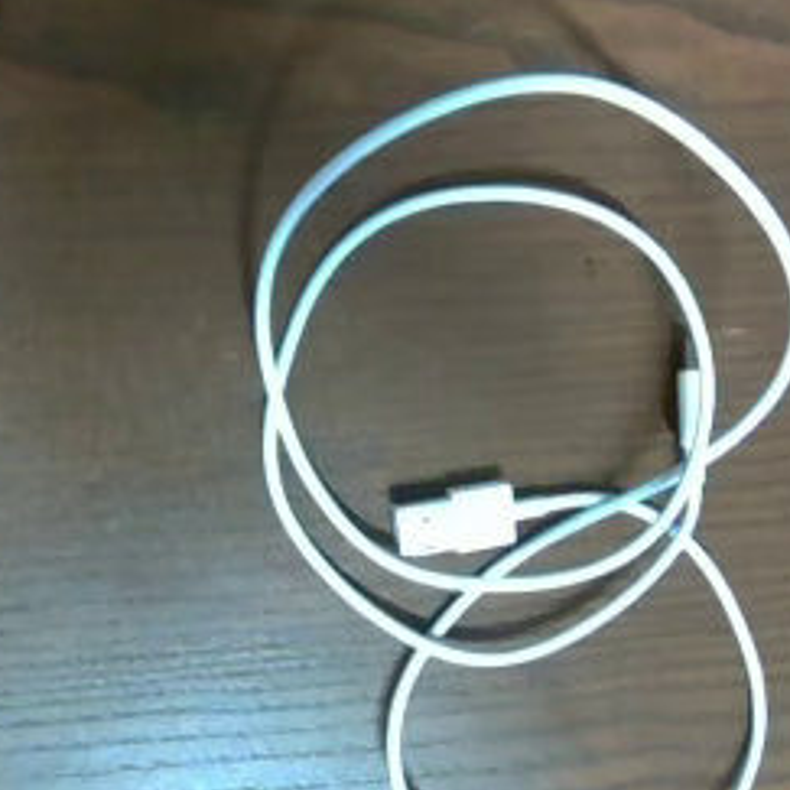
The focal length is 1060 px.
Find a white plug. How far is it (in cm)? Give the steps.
Location: (456, 525)
Edge pixels: (395, 531), (516, 511)
Apparent size = √((516 − 395)² + (531 − 511)²) = 123 px
Physical size ≈ 2.7 cm
Distance = focal length × physical size ÷ apparent size = 1060 × 2.7 ÷ 123 = 23.3 cm
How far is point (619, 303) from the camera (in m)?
0.236
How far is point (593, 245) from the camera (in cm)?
23.4
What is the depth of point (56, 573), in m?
0.214
